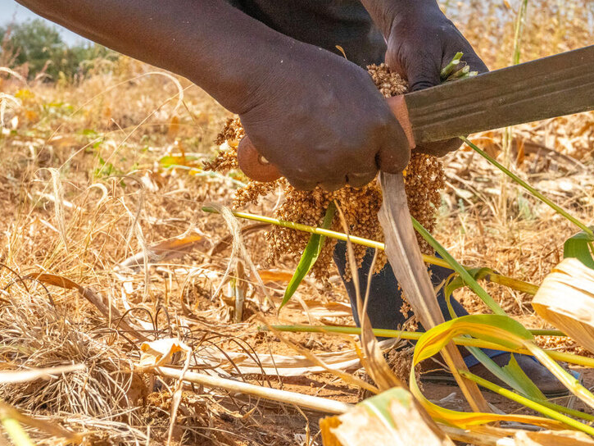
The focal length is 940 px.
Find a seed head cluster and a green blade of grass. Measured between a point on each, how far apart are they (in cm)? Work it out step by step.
Seed head cluster: at (346, 197), depth: about 74.0 cm
Green blade of grass: at (308, 256), depth: about 74.6 cm
Gap in the image plane: about 5.6 cm
Depth gap = 74.6 - 74.0 = 0.6 cm
Total distance = sqrt(gap in the image plane^2 + depth gap^2) = sqrt(5.6^2 + 0.6^2) = 5.6 cm
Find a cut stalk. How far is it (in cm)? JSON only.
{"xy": [377, 246], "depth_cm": 71.9}
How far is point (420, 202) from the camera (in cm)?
76.3
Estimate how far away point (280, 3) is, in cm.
92.0
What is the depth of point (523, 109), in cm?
65.5
